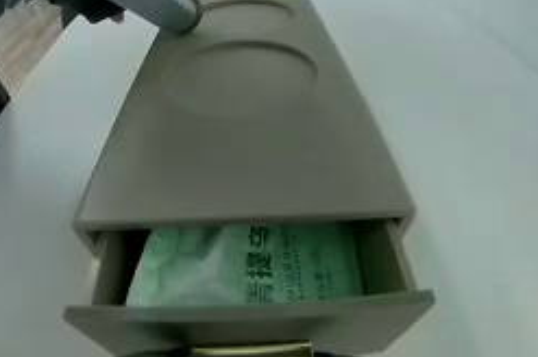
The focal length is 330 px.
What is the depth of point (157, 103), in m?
0.15
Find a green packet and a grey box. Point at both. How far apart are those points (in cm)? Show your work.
Green packet: pixel (249, 264), depth: about 11.6 cm
Grey box: pixel (245, 120), depth: about 14.2 cm
Difference across the image: about 5.8 cm
Depth difference = 14.2 - 11.6 = 2.6 cm
Total distance = sqrt(difference across the image^2 + depth difference^2) = sqrt(5.8^2 + 2.6^2) = 6.4 cm
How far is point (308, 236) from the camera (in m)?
0.13
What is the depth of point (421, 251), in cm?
17.1
